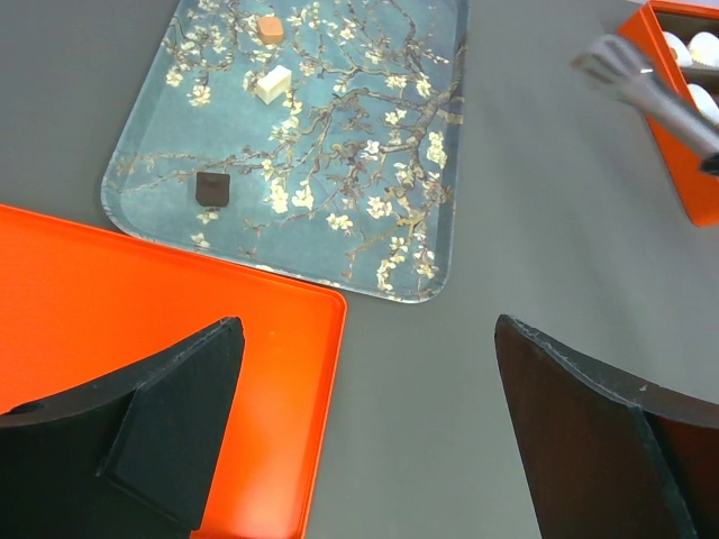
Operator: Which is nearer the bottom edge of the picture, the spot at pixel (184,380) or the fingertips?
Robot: The spot at pixel (184,380)
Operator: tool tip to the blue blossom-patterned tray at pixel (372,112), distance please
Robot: Approximately 362 mm
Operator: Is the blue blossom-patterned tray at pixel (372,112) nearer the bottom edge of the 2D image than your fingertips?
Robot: No
